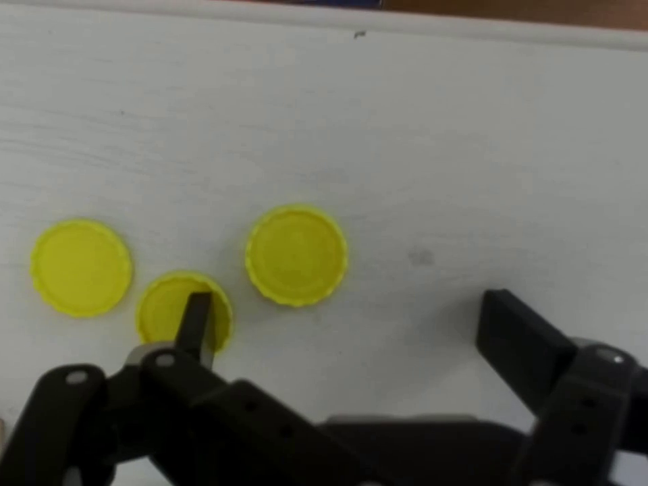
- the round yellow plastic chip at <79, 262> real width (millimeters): 32
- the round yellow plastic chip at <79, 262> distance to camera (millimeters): 158
